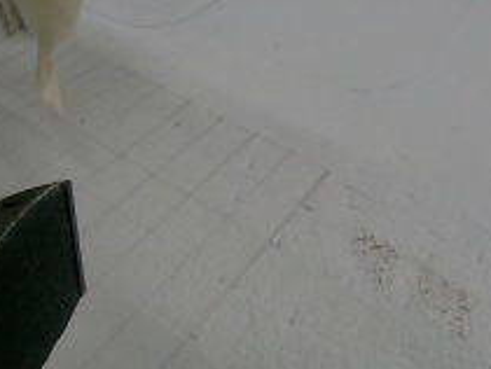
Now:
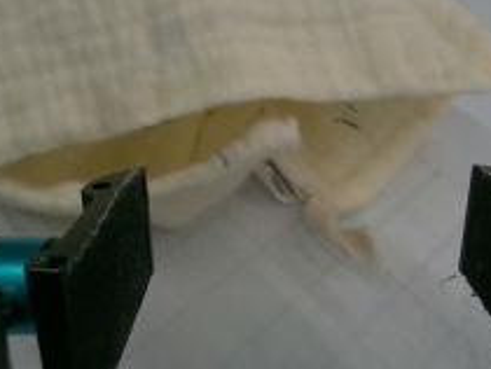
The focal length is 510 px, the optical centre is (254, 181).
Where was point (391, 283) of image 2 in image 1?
[179, 194]
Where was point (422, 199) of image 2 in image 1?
[206, 137]
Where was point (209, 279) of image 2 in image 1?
hidden
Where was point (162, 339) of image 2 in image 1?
out of view
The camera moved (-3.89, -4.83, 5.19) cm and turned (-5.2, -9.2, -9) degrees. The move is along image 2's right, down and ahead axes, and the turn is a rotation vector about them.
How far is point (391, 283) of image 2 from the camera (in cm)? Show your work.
Match in image 1: (179, 194)
Lens distortion: small
Without the rotation = (179, 194) rotated by (5.2, 9.2, 9) degrees = (264, 142)
Parallax in y = 142 - 283 = -141 px
Pixels from centre = 142 - 181 = -39 px
Depth = (focal length * move down - pixels from centre * move ahead) / parallax = (510 * (-4.83) - (-39) * 5.19) / (-141) = (-2463.3 - (-202.41)) / (-141) = -2260.89 / (-141) = 16.0 cm
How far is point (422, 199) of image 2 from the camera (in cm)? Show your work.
Match in image 1: (206, 137)
Lens distortion: small
Without the rotation = (206, 137) rotated by (5.2, 9.2, 9) degrees = (299, 89)
Parallax in x = 299 - 422 = -123 px
Pixels from centre = 299 - 254 = 45 px
Depth = (focal length * move right - pixels from centre * move ahead) / parallax = (510 * (-3.89) - 45 * 5.19) / (-123) = (-1983.9 - 233.55) / (-123) = -2217.45 / (-123) = 18.0 cm
